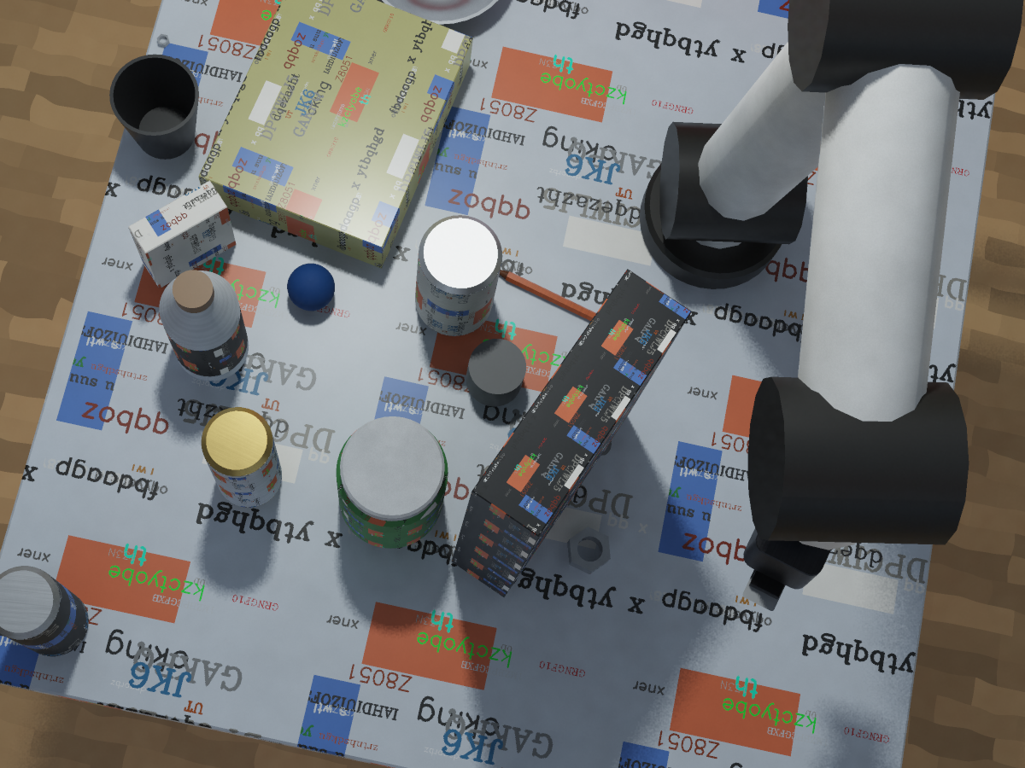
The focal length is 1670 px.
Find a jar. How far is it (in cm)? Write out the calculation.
Position in the image: (391, 481)
Endpoints: (338, 487), (446, 476)
Span in pixels = √((446 − 338)² + (487 − 476)²) = 109 px
True span ≈ 8.2 cm
Distance = focal length × true span ÷ span in pixels = 1670 × 8.2 ÷ 109 = 125.6 cm
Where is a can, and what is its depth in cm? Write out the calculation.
Position in the image: (242, 456)
Endpoints: (209, 468), (275, 446)
Span in pixels = √((275 − 209)² + (468 − 446)²) = 70 px
True span ≈ 5.1 cm
Distance = focal length × true span ÷ span in pixels = 1670 × 5.1 ÷ 70 = 121.7 cm
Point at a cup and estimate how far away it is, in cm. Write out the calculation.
Position in the image: (156, 104)
Endpoints: (128, 63), (192, 142)
Span in pixels = √((192 − 128)² + (142 − 63)²) = 102 px
True span ≈ 8.4 cm
Distance = focal length × true span ÷ span in pixels = 1670 × 8.4 ÷ 102 = 137.5 cm
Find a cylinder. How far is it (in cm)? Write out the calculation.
Position in the image: (495, 372)
Endpoints: (487, 404), (504, 340)
Span in pixels = √((504 − 487)² + (404 − 340)²) = 66 px
True span ≈ 5.5 cm
Distance = focal length × true span ÷ span in pixels = 1670 × 5.5 ÷ 66 = 139.2 cm
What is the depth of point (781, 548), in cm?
106.4
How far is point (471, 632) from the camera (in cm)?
135.1
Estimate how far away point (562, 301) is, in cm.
142.1
